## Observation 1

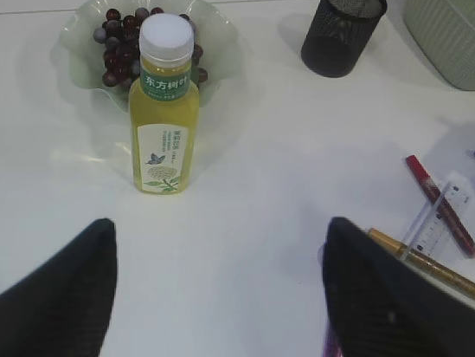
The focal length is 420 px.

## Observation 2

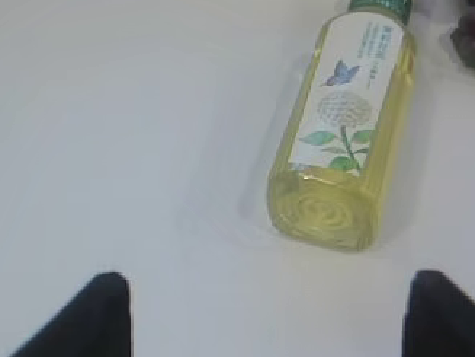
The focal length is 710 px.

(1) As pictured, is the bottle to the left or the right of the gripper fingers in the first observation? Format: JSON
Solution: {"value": "left"}
